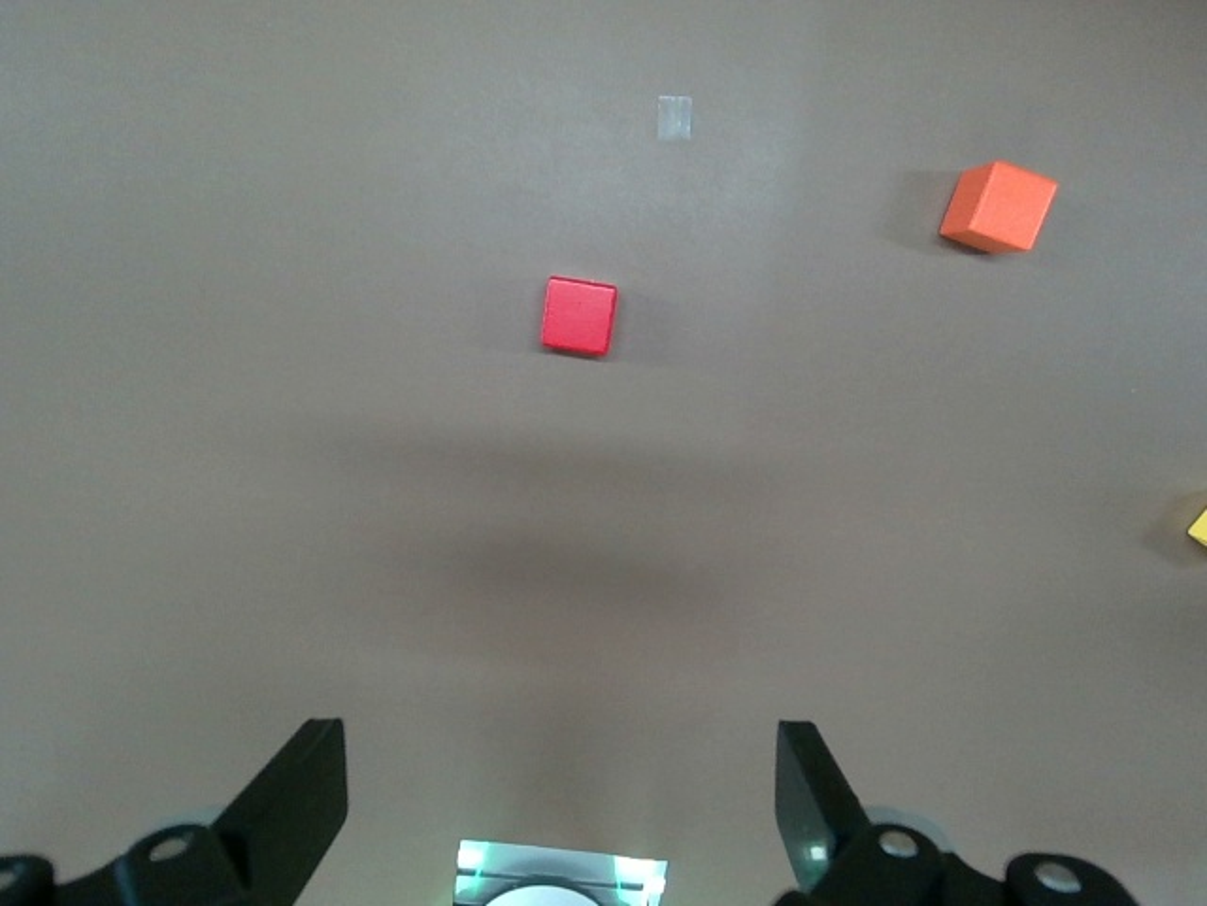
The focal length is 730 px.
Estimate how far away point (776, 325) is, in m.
0.571
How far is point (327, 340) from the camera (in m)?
0.564
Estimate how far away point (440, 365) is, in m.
0.572
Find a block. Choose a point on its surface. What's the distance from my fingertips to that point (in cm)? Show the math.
Where the fingertips would meet: at (563, 737), depth: about 16.4 cm
Block: at (1000, 206), depth: about 50.9 cm
Forward = object depth - fingertip depth = 50.9 - 16.4 = 34.5 cm
Right of the fingertips: about 28.5 cm
Down from the fingertips: about -24.1 cm
Straight-line distance = sqrt(forward^2 + right^2 + down^2) = sqrt(34.5^2 + 28.5^2 + (-24.1)^2) = 50.8 cm
